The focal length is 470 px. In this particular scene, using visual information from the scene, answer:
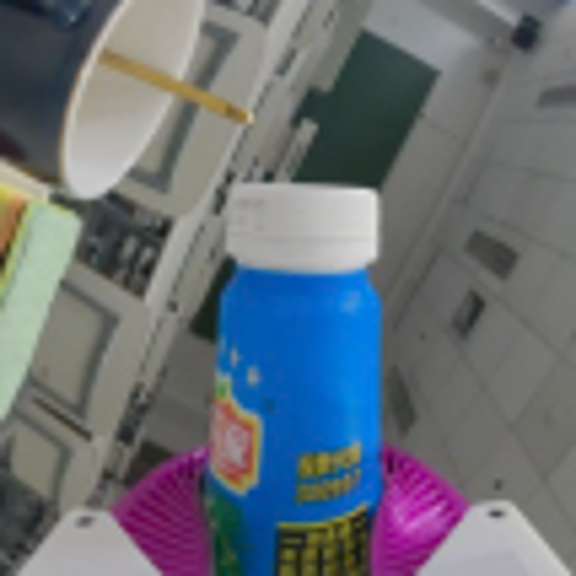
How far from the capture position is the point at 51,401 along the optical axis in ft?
3.88

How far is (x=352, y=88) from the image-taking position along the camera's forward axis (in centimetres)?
557.3

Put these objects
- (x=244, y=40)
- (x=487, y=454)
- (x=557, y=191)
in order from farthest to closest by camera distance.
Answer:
(x=557, y=191), (x=487, y=454), (x=244, y=40)

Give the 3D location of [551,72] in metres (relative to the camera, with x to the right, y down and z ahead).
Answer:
(2.855, -2.282, 4.110)

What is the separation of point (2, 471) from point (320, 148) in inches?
198.59

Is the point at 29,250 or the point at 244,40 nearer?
the point at 29,250

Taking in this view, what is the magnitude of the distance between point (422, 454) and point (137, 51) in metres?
4.21

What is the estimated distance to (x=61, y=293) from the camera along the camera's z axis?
106.5 cm

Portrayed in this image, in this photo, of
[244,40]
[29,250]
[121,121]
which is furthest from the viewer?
[244,40]

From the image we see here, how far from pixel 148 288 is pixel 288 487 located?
1.05 meters

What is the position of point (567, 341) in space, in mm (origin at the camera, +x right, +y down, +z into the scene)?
(1788, 367, 2628)

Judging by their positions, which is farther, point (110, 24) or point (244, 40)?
point (244, 40)

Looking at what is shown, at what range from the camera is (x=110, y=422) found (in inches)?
46.03

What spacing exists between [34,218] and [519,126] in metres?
5.39

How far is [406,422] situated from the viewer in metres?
4.43

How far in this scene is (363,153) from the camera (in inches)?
229.50

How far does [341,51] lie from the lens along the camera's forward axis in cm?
399.0

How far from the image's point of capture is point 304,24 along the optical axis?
5.751 feet

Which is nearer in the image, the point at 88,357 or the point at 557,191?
the point at 88,357

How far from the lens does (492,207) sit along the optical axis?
456.5 cm

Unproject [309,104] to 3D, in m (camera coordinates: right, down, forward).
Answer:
(0.271, -2.304, 5.641)

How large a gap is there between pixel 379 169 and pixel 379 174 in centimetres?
7.1

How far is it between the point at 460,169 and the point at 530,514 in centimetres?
466.7
